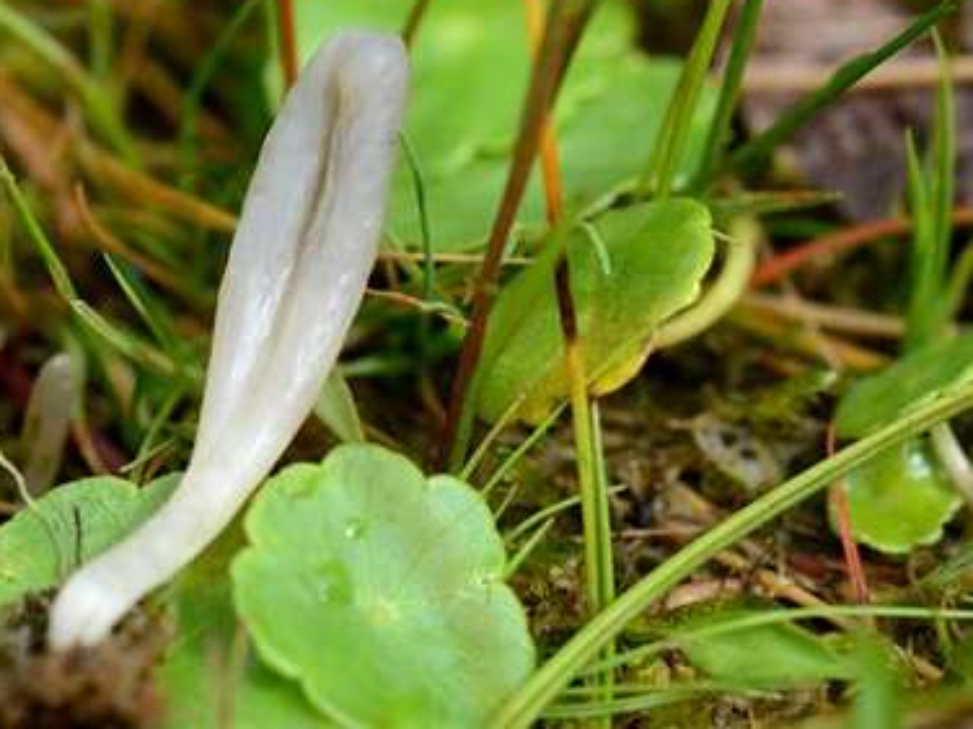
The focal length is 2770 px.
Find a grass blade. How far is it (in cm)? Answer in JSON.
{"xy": [837, 89], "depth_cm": 16.8}
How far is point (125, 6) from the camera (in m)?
0.230
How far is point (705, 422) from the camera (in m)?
0.188
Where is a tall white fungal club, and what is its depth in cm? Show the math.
Location: (267, 316)
Opposite edges: (91, 642), (392, 37)
Size in the image = √((392 − 91)² + (642 − 37)²) = 676 px
Real size ≈ 3.8 cm
Depth = focal length × real size ÷ size in the image = 2770 × 3.8 ÷ 676 = 15.6 cm
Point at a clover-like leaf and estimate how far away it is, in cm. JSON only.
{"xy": [482, 71], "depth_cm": 20.6}
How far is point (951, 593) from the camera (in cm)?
16.7
